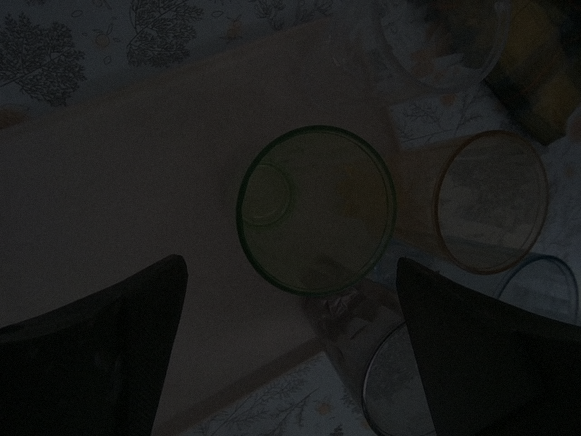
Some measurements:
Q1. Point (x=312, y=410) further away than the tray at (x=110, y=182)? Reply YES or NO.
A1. YES

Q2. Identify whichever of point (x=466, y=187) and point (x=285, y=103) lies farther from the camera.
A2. point (x=285, y=103)

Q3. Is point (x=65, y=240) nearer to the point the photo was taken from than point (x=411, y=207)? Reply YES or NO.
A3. NO

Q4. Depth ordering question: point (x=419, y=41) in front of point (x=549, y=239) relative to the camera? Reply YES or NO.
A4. YES

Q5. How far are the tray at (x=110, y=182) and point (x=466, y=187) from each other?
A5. 259 mm

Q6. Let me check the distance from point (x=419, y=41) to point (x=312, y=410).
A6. 370 mm

